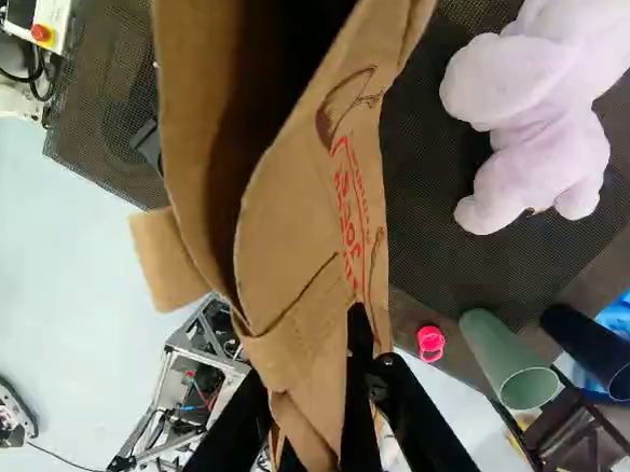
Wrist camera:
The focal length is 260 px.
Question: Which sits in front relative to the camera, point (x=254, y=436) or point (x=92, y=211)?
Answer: The closer one is point (x=254, y=436).

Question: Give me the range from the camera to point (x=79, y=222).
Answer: That's 123 centimetres.

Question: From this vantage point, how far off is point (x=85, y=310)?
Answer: About 137 centimetres from the camera.

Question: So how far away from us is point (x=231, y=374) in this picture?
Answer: Approximately 68 centimetres.

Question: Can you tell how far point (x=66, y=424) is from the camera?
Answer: It's roughly 166 centimetres from the lens.

